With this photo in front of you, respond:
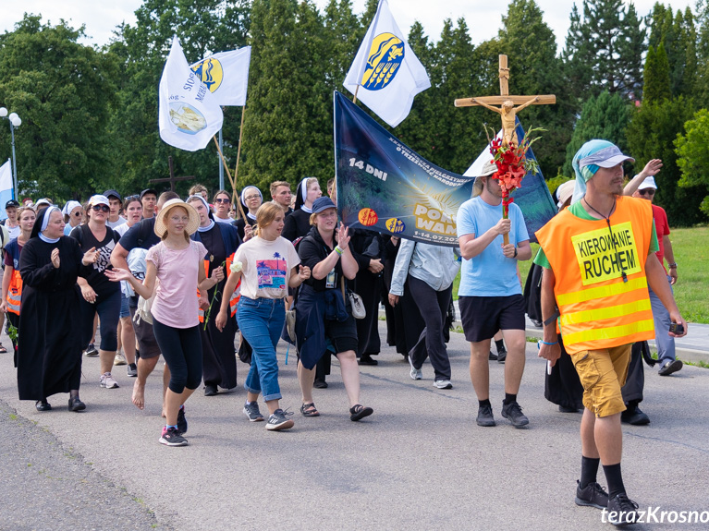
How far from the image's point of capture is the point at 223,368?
858 cm

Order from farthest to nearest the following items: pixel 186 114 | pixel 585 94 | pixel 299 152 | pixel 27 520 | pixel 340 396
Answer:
1. pixel 585 94
2. pixel 299 152
3. pixel 186 114
4. pixel 340 396
5. pixel 27 520

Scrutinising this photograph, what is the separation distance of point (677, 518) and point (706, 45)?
75.9 meters

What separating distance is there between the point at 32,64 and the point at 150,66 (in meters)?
6.37

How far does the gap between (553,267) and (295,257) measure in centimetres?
289

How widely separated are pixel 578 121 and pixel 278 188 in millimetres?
51461

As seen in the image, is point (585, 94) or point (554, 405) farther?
point (585, 94)

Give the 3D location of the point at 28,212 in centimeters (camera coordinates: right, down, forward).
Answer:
(-333, -54, 912)

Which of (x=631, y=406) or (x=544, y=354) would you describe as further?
(x=631, y=406)

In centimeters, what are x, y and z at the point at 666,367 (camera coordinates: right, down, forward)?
(304, 99, 880)

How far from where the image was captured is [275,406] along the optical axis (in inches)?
273

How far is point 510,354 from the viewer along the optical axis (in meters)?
6.65

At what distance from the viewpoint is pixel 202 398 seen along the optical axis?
27.5ft

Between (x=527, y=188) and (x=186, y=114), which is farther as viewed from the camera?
(x=186, y=114)

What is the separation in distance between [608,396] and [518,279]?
2514 millimetres

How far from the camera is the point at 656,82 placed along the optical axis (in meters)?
49.6

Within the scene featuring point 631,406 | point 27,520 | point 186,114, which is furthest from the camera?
point 186,114

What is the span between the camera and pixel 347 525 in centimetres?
458

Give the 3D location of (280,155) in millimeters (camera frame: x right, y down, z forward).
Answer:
(-4001, -5950, 48604)

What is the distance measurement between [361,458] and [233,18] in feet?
168

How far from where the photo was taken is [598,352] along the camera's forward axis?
464 cm

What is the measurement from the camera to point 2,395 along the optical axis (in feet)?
28.6

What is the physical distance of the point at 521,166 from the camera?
6561 mm
